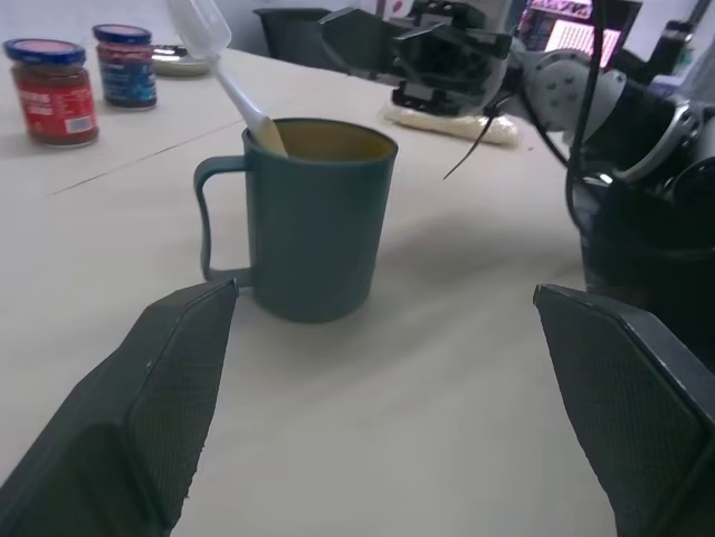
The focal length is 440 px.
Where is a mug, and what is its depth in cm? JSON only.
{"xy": [317, 218], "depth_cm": 21.6}
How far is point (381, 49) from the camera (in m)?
0.238
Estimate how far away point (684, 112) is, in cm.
29.5
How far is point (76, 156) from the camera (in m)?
0.389
